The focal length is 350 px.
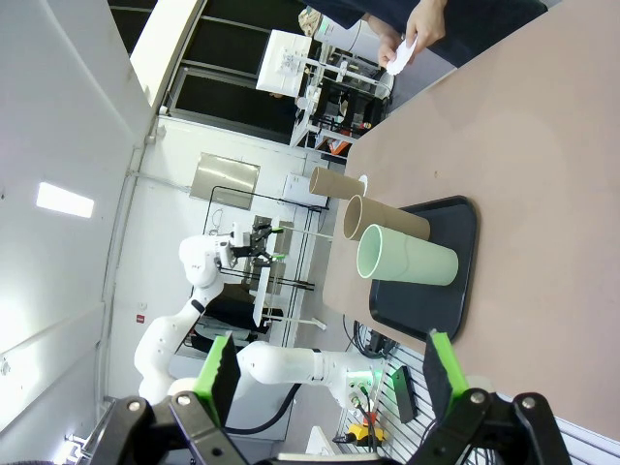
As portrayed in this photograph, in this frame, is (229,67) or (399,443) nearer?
(399,443)

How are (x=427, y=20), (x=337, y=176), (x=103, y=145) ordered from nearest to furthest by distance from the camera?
(x=427, y=20) < (x=337, y=176) < (x=103, y=145)

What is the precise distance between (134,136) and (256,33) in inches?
99.41

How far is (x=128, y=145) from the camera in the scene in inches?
143.65

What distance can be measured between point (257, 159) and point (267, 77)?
1491 mm

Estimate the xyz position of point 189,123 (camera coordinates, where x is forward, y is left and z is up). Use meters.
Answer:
(4.301, 1.631, 1.558)

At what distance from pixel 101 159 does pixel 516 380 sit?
3.621m

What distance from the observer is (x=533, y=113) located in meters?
0.435

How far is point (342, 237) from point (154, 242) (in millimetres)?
3578

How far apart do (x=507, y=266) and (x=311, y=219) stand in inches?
163.78

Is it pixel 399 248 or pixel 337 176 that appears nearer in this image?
pixel 399 248

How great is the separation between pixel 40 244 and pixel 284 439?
3.711 m

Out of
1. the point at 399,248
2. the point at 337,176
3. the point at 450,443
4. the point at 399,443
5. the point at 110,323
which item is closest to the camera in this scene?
the point at 450,443

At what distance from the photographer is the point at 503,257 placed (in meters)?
0.466

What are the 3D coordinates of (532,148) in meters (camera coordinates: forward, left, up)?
(0.434, -0.328, 0.136)

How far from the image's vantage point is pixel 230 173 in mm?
4377

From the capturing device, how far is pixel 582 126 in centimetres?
34.2

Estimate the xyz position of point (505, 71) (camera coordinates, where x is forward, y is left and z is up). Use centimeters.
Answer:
(50.3, -34.5, 30.1)

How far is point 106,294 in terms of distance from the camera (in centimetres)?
366.1

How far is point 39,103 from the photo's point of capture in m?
1.639

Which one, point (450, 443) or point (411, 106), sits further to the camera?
point (411, 106)

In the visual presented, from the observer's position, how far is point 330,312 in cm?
350.0

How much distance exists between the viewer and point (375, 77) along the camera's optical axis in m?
3.366
